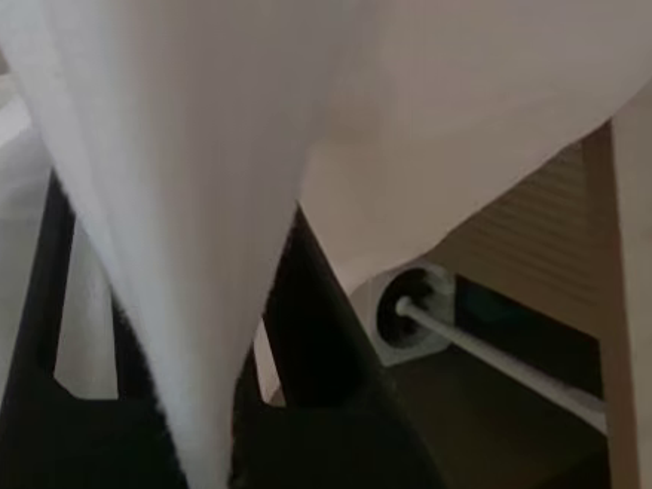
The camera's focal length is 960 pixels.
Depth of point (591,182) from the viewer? 19.5 in.
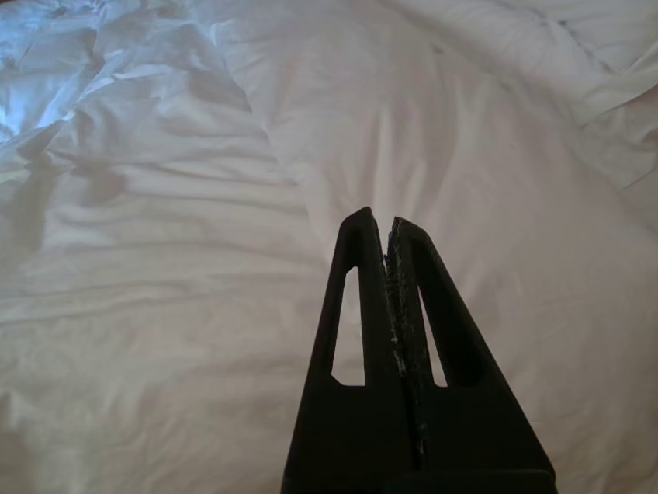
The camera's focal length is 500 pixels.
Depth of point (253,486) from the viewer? 16.2 in.
